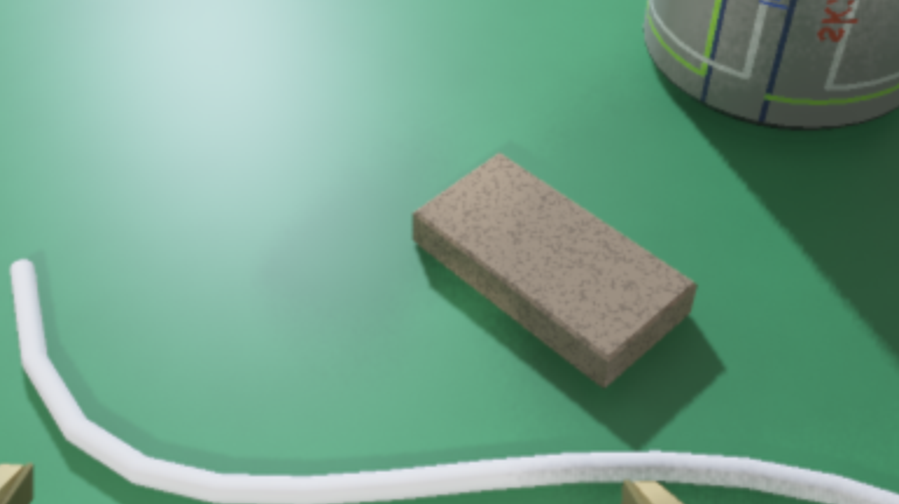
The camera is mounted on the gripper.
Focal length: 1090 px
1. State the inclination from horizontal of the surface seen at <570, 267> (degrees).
0
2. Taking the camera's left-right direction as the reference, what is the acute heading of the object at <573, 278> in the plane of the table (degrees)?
46
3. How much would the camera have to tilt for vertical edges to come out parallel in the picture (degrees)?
48
